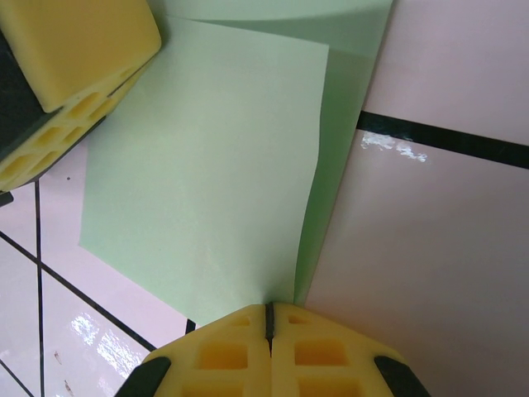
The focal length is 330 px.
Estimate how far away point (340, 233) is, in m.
0.08
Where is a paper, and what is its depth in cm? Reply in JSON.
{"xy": [202, 160], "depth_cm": 9.6}
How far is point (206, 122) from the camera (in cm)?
9.3
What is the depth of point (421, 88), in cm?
6.4
